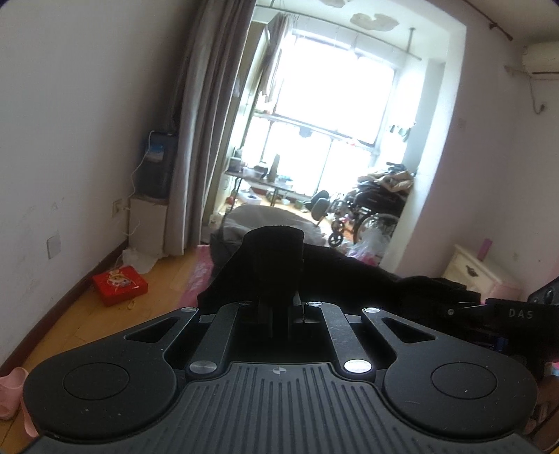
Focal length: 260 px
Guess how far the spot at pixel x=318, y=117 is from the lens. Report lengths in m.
2.541
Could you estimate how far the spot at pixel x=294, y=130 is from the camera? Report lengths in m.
2.516
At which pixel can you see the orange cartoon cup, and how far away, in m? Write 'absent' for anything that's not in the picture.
absent
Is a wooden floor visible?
Yes
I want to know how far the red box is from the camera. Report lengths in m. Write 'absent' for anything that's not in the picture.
1.037
